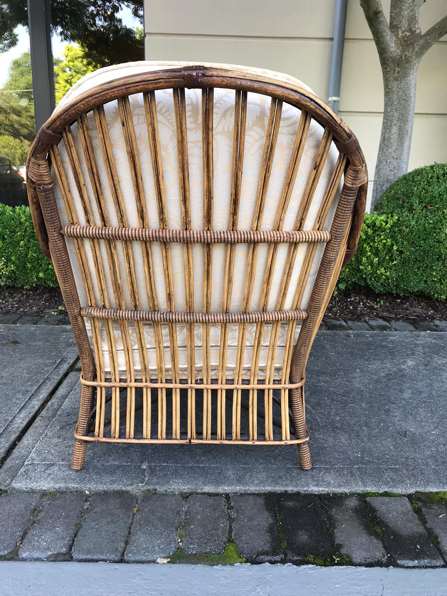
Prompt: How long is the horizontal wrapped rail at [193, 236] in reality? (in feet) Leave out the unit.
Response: 1.9

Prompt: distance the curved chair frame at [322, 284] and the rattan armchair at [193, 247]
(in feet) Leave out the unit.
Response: 1.0

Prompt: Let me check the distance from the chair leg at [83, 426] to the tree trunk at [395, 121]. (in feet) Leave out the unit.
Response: 7.3

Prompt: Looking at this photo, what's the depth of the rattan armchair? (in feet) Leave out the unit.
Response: 4.4

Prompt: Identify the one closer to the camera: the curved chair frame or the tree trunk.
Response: curved chair frame

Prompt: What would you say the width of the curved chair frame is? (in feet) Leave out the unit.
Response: 2.7

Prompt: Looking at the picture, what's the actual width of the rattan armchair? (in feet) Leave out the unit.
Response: 2.8

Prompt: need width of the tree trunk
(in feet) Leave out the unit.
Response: 0.5

